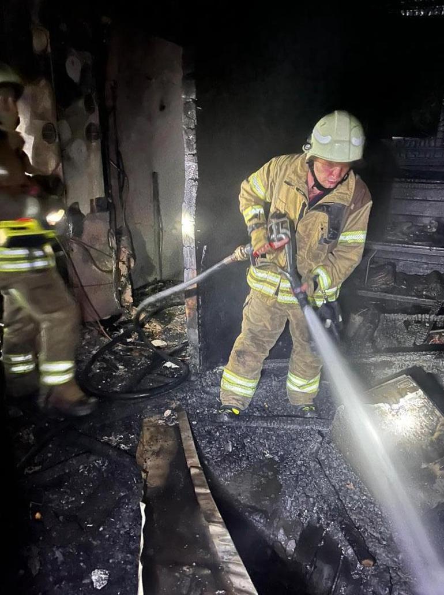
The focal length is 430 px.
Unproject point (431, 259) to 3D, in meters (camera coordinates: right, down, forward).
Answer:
(2.66, -0.49, 5.40)

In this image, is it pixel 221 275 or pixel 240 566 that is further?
pixel 221 275

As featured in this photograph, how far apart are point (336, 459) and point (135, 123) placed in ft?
17.4

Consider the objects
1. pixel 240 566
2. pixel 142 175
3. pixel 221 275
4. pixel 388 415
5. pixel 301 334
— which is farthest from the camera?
pixel 142 175

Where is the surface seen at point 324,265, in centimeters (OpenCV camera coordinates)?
(81, -25, 336)

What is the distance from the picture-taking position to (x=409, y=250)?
5.15 meters

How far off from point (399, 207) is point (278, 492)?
4220mm

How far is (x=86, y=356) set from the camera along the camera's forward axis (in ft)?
16.5

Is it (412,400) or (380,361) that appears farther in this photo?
(380,361)

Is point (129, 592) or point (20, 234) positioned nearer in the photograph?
point (129, 592)

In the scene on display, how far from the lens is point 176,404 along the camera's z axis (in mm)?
4039

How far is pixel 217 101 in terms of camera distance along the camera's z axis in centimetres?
382

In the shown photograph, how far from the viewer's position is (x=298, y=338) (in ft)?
12.1

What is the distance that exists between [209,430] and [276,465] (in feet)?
2.15

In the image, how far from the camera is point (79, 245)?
17.6ft

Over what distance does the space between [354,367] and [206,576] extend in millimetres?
2816

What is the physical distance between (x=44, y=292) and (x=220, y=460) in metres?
2.08

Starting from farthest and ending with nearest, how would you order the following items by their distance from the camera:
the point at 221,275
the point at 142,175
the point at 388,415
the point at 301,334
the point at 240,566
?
the point at 142,175, the point at 221,275, the point at 301,334, the point at 388,415, the point at 240,566

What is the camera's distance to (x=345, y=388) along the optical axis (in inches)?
140

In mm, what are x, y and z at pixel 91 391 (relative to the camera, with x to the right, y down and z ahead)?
(-1278, 917, 4168)

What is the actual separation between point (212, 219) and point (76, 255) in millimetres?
2197

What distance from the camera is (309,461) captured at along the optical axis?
337cm

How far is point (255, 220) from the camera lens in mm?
3412
